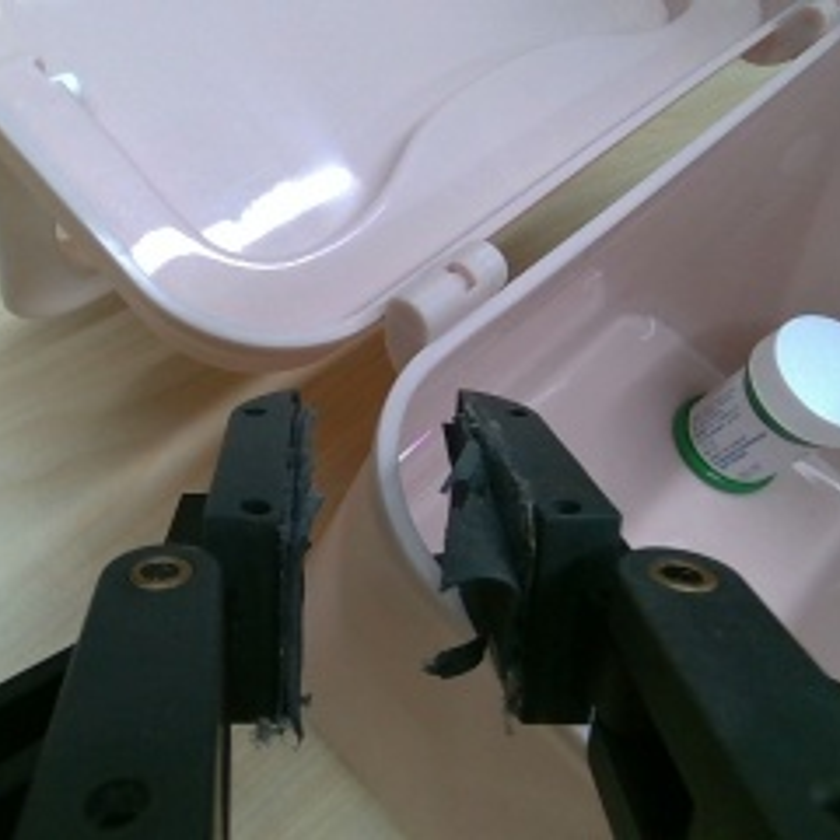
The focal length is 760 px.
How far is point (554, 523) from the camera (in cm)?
7.5
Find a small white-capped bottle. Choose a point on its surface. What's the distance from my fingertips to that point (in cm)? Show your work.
Where the fingertips would meet: pixel (379, 470), depth: about 11.4 cm
Small white-capped bottle: pixel (806, 397), depth: about 22.1 cm
Forward = object depth - fingertip depth = 22.1 - 11.4 = 10.7 cm
Right of the fingertips: about 13.4 cm
Down from the fingertips: about -1.4 cm
Total distance = sqrt(forward^2 + right^2 + down^2) = sqrt(10.7^2 + 13.4^2 + (-1.4)^2) = 17.2 cm
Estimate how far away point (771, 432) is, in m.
0.24
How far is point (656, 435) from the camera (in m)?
0.27
